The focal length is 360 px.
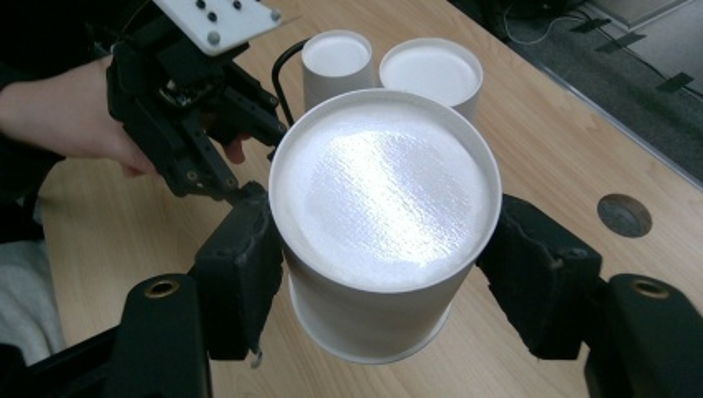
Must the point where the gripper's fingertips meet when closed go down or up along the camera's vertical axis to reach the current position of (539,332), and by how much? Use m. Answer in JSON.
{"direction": "down", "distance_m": 0.021}

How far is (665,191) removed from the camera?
36.7cm

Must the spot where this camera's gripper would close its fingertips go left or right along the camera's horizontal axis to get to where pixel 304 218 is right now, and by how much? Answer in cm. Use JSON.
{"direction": "left", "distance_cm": 2.0}

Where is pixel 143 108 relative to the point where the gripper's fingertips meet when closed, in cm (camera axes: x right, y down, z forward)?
(-11.8, -5.4, 7.7)

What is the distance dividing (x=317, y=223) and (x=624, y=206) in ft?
1.34

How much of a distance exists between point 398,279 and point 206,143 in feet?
0.54

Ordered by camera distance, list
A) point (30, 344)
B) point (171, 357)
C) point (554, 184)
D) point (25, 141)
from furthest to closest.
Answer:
1. point (554, 184)
2. point (30, 344)
3. point (25, 141)
4. point (171, 357)

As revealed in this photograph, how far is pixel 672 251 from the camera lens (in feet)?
1.10

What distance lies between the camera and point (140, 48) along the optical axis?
18.3cm

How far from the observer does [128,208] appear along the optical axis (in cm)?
39.1

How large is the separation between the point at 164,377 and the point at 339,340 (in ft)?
0.21

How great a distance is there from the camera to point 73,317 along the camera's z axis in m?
0.33

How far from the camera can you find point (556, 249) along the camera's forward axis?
0.230ft

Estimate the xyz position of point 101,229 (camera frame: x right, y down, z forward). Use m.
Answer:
(-0.263, 0.033, 0.379)

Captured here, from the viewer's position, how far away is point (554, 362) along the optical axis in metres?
0.29

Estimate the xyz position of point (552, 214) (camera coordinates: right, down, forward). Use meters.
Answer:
(0.203, 0.016, 0.360)

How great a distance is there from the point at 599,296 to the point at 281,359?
0.943 ft

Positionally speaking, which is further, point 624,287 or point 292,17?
point 292,17

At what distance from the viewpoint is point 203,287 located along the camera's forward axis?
0.07 meters

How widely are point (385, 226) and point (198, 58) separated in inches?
5.84

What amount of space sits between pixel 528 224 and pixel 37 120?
0.957 ft

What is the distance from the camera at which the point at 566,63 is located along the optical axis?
1.38m

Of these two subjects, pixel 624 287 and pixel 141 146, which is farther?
pixel 141 146

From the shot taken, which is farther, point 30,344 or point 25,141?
point 30,344

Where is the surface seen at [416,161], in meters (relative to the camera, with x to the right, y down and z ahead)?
(0.017, -0.009, 0.092)

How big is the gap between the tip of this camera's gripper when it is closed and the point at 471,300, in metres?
0.25

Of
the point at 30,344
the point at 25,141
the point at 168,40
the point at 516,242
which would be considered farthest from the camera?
the point at 30,344
